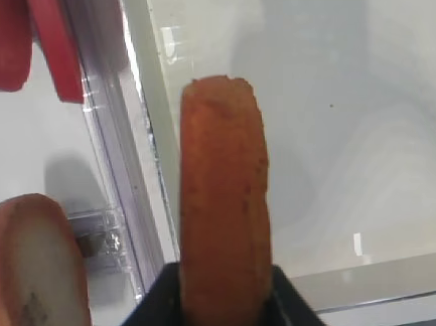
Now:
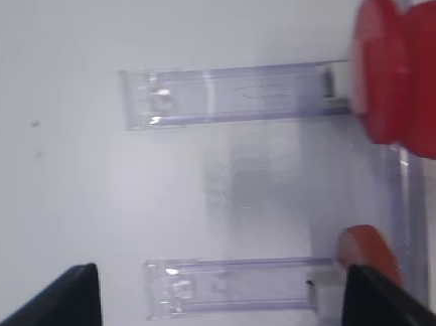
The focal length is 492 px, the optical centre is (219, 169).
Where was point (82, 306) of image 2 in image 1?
on the gripper
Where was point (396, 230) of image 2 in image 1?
[118, 180]
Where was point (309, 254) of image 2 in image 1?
hidden
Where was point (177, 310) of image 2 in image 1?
out of view
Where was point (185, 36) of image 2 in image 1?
out of view
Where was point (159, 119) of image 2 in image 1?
out of view
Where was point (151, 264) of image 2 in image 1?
out of view
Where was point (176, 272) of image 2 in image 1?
out of view
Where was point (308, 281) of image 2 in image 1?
hidden
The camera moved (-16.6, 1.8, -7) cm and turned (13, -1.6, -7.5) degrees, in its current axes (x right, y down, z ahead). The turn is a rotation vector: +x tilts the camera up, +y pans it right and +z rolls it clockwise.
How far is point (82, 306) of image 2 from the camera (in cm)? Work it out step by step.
Match in image 1: it moves with the camera, so can't triangulate
Depth ≈ 10.5 cm
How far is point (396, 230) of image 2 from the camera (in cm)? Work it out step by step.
Match in image 1: (118, 180)
Lens distortion: small
Without the rotation = (118, 180) rotated by (-13, 1.6, 7.5) degrees = (122, 281)
Parallax in x = 122 - 396 = -274 px
Pixels from centre = 122 - 219 = -97 px
Depth = (focal length * move right - pixels from centre * move ahead) / parallax = (492 * (-16.6) - (-97) * (-7)) / (-274) = (-8167.2 - 679) / (-274) = -8846.2 / (-274) = 32.3 cm
